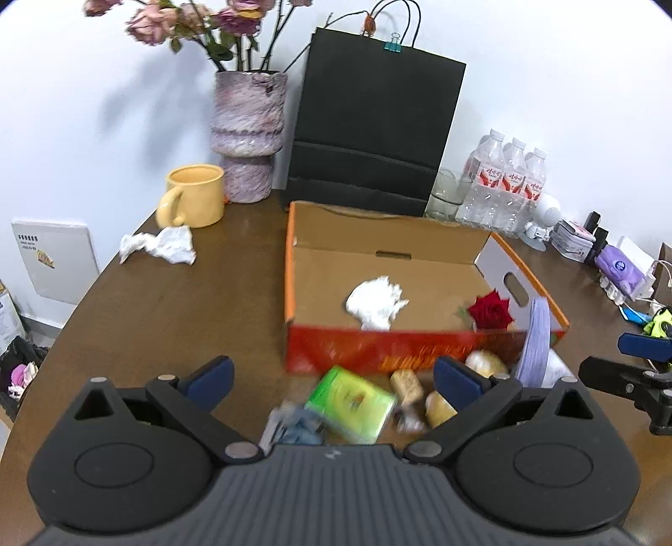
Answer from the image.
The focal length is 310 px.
<question>How much farther from the camera is the point at (483, 116) than the point at (395, 74), in centimeters? Tell me briefly.</question>
<answer>Looks like 12.6 cm.</answer>
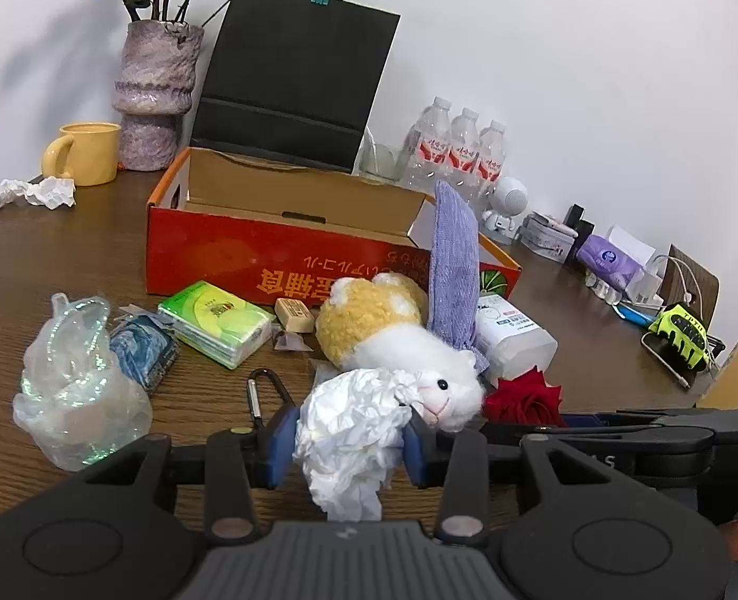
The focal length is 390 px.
<question>How much farther from the camera is the point at (460, 117) than the point at (217, 106), in centimeters? Tell me briefly.</question>
<answer>Looks like 18.3 cm.</answer>
